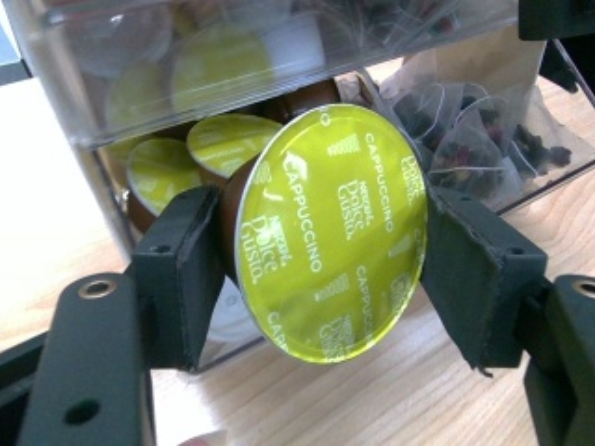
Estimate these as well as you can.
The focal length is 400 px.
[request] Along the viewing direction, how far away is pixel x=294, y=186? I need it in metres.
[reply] 0.074 metres
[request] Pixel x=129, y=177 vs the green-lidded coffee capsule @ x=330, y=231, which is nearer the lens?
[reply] the green-lidded coffee capsule @ x=330, y=231
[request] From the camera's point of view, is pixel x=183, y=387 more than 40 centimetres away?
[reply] nope
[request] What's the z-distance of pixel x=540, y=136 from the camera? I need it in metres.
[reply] 0.248 metres
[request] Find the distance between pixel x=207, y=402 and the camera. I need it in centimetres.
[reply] 20.4 centimetres
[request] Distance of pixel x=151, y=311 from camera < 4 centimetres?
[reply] nope
